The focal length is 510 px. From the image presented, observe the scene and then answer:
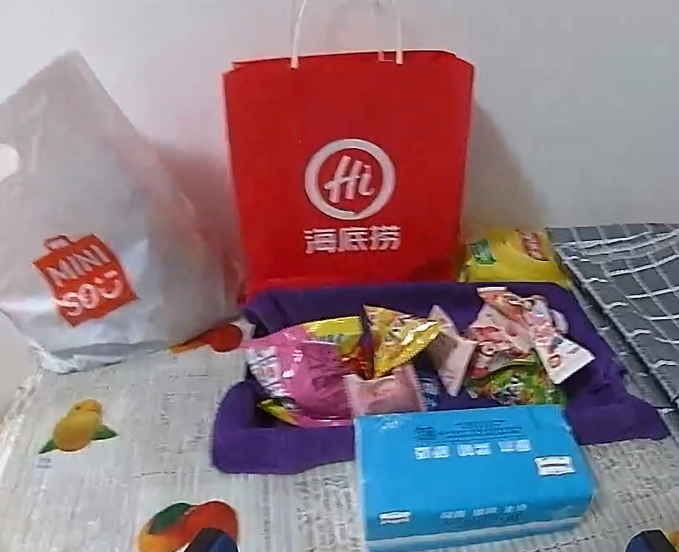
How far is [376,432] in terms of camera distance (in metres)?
0.33

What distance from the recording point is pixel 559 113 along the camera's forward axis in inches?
23.31

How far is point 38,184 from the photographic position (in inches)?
15.15

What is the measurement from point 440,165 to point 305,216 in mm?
141

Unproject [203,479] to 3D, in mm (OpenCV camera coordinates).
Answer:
(-114, 156, 377)

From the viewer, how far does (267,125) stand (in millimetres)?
461

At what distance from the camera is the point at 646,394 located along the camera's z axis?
1.331 ft

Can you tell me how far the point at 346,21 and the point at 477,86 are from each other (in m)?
0.17

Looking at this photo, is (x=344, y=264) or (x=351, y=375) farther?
(x=344, y=264)

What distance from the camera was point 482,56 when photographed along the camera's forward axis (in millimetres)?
555

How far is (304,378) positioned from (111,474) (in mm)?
191

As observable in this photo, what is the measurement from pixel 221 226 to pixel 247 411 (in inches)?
11.62

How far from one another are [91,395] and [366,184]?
1.139ft

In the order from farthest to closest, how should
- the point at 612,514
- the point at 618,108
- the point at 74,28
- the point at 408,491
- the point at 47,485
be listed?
the point at 618,108 → the point at 74,28 → the point at 47,485 → the point at 612,514 → the point at 408,491

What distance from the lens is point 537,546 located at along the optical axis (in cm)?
29.9

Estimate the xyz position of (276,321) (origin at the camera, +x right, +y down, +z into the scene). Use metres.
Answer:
(-0.064, 0.044, 0.517)

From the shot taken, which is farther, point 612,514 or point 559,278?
point 559,278

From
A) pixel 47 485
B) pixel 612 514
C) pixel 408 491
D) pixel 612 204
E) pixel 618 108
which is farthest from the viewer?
pixel 612 204

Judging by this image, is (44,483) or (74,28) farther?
(74,28)

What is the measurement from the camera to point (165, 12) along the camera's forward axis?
0.50 m

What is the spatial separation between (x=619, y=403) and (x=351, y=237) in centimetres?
30.5

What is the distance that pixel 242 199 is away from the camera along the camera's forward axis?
498mm

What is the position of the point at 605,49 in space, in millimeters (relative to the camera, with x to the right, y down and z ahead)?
(316, -312, 550)
